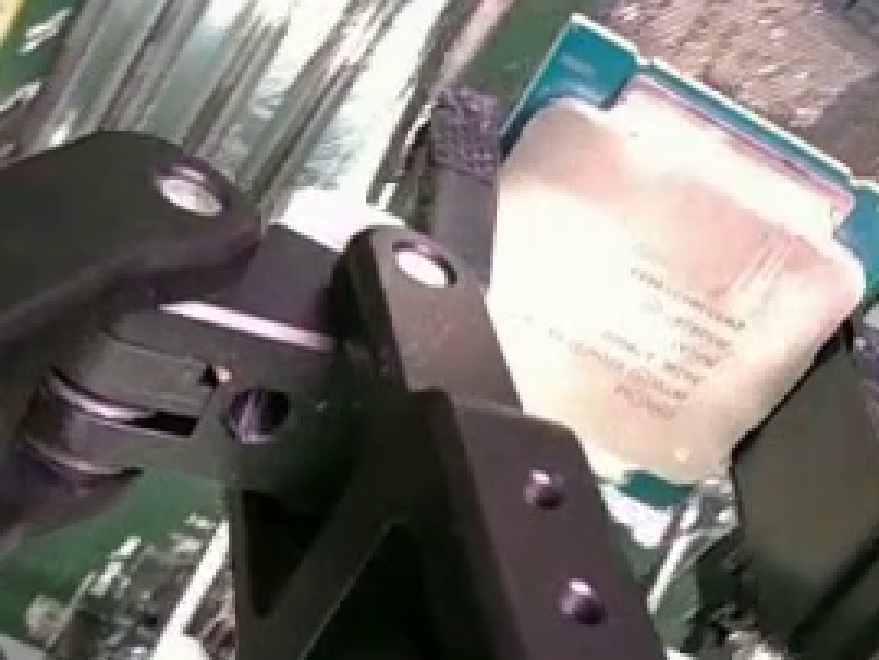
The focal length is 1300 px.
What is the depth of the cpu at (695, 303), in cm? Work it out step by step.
True size ≈ 4.2 cm
Endpoints: (494, 183), (805, 369)
Size in pixels = √((805 - 494)² + (369 - 183)²) = 362 px
Distance = focal length × true size / size in pixels = 1300 × 4.2 / 362 = 15.1 cm
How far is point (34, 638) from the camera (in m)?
0.228
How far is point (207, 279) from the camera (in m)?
0.102
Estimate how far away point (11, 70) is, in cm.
14.4
